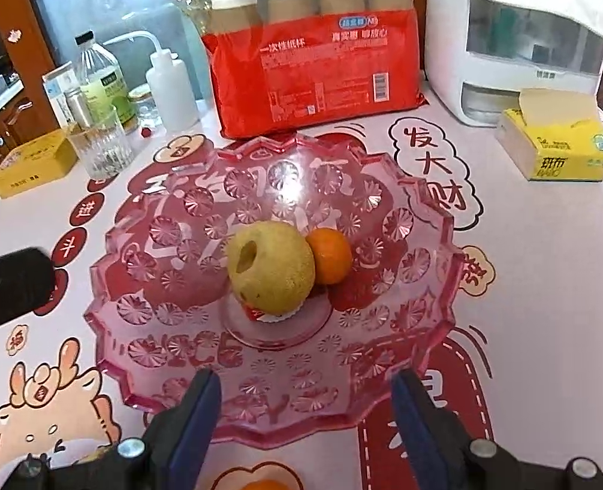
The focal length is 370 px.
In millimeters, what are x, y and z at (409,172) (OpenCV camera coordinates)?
(122, -85, 402)

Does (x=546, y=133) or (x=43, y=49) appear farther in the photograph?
(x=43, y=49)

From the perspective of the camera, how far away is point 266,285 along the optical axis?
0.818 feet

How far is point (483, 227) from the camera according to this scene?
33.7 cm

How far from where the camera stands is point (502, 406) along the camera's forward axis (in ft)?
0.722

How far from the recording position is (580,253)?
0.990 ft

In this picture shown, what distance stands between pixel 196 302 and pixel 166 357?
74 mm

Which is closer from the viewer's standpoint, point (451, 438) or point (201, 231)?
point (451, 438)

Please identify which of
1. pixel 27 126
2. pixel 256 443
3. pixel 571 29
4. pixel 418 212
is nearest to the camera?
pixel 256 443

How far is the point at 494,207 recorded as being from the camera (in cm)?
35.4

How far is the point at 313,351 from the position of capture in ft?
0.854

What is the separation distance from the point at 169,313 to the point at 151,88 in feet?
1.244

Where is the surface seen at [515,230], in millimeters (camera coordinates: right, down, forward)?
(219, -19, 330)

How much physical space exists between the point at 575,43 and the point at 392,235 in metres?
0.414

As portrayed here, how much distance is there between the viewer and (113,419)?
0.243m

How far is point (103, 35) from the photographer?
0.519m

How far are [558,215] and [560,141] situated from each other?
96mm

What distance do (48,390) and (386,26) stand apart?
0.556 m

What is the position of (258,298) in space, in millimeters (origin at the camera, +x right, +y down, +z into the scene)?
(-30, 37, 251)

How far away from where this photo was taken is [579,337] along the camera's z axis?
24.3cm

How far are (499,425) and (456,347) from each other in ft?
0.233

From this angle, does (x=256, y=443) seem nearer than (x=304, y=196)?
Yes

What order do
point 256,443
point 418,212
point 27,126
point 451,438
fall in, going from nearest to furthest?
point 451,438, point 256,443, point 418,212, point 27,126
